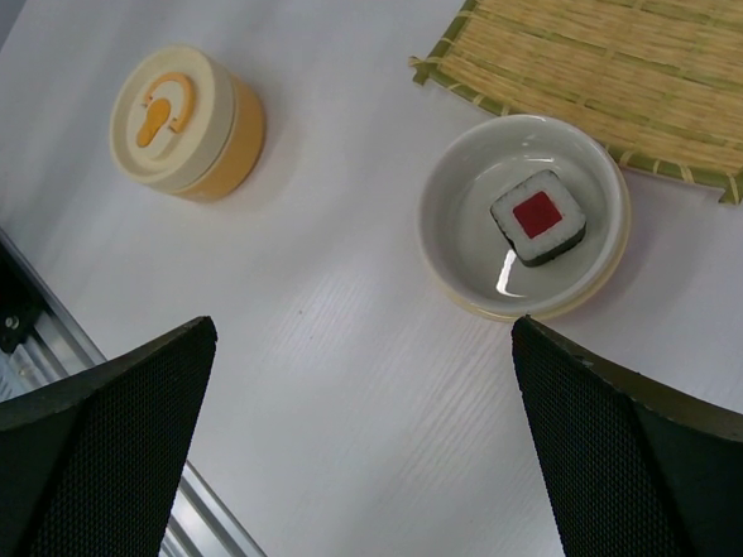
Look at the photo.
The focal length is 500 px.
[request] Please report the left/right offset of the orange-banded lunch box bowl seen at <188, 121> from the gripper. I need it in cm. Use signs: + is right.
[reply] -13.6
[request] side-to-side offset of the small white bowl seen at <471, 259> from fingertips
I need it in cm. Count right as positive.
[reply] +6.6
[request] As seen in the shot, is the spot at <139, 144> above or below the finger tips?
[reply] above
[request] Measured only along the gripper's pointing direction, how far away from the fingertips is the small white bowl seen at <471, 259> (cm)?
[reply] 11.8
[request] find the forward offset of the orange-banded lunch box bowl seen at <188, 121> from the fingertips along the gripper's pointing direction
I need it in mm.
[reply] 242
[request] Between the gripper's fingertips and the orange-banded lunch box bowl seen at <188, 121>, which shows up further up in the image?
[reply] the orange-banded lunch box bowl seen at <188, 121>
